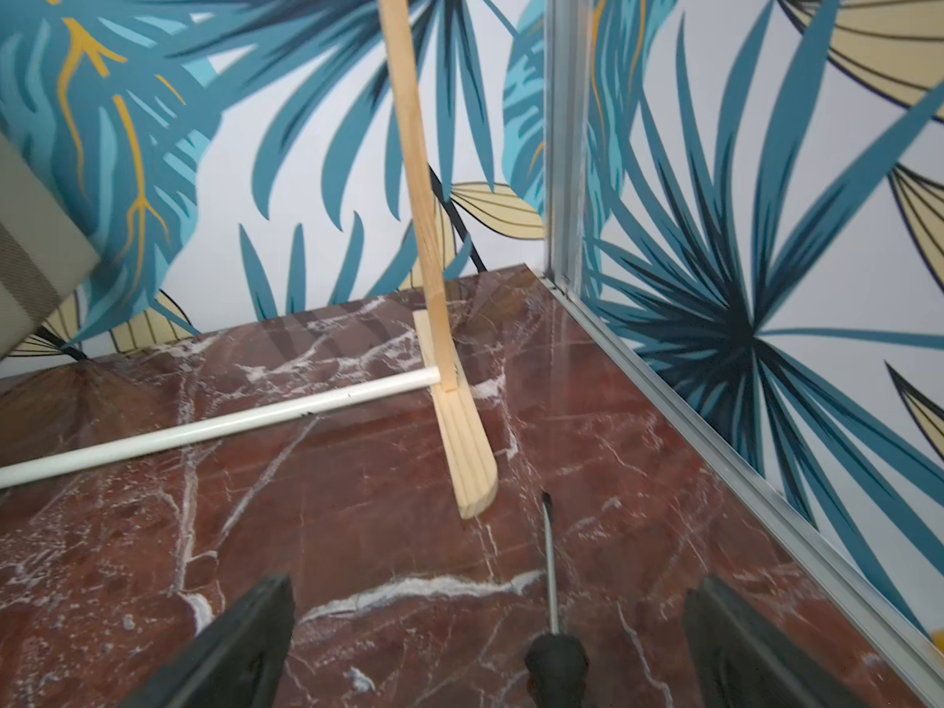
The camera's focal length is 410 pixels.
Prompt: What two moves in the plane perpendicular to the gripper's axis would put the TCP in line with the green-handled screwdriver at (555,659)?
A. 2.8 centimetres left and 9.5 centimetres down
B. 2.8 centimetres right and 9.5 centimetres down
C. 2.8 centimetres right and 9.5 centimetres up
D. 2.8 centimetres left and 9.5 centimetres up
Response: B.

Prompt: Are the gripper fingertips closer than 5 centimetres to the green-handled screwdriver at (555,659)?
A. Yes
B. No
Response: B.

